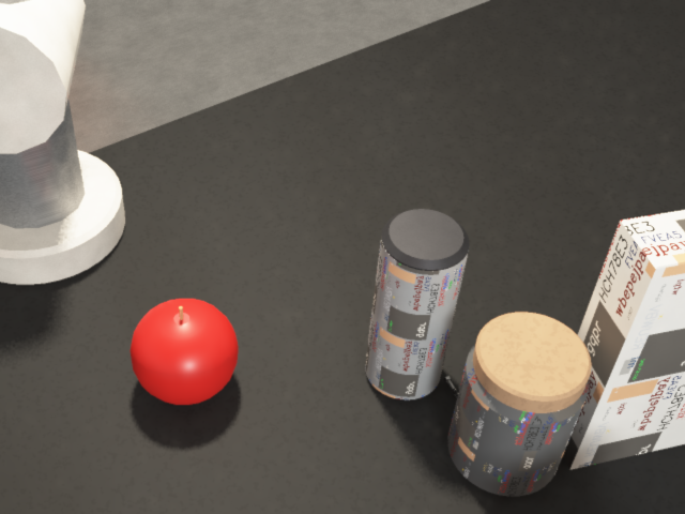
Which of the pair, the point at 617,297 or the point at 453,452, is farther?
the point at 453,452

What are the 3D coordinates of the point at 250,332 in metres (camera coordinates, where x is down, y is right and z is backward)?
(0.055, -0.066, -0.659)

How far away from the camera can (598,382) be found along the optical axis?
1.764ft

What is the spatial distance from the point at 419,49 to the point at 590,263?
0.331 metres

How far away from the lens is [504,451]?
538mm

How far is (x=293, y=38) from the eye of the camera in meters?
2.106

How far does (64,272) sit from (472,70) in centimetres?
46.7

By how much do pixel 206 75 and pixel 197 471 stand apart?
4.960ft

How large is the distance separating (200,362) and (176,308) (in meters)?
0.041

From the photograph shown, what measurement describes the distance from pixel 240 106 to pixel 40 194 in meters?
0.257

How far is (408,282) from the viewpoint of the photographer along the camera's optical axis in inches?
21.31

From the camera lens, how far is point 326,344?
0.655 meters

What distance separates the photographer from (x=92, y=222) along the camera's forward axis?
2.233 ft

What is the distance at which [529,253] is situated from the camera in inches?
29.03

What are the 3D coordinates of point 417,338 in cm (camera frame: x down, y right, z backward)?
(5.2, 4.7, -57.4)

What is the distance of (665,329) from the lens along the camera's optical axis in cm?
50.6

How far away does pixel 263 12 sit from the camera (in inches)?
85.86

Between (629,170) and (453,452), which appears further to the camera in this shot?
(629,170)

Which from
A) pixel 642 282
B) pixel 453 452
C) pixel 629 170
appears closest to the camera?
pixel 642 282

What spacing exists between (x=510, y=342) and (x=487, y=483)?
9.7cm

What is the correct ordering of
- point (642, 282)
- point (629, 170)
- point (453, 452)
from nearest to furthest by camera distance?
point (642, 282)
point (453, 452)
point (629, 170)

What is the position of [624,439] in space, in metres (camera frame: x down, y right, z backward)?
(0.116, 0.179, -0.584)
